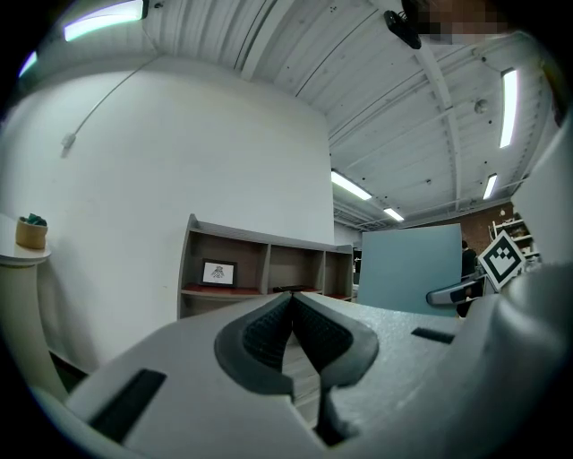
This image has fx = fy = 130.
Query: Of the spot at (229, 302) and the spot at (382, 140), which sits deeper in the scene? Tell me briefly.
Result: My answer is the spot at (382, 140).
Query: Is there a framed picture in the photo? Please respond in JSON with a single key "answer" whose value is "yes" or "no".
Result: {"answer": "yes"}
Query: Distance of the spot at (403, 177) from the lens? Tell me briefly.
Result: Its depth is about 7 feet.
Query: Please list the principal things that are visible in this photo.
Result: The photo shows gripper jaws, a shelving unit with a framed picture, a small plant in a pot on a round stand, a pale blue panel, a black-and-white square marker, and ceiling lights.
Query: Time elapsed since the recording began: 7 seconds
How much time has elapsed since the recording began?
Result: The elapsed time since the recording began is 7 seconds.
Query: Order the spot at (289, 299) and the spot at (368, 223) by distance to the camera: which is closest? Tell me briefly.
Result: The spot at (289, 299) sits closer.
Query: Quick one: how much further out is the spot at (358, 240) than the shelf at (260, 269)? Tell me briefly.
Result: Close to 15 feet.
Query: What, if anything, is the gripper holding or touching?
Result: The gripper does not appear to be holding or touching anything.
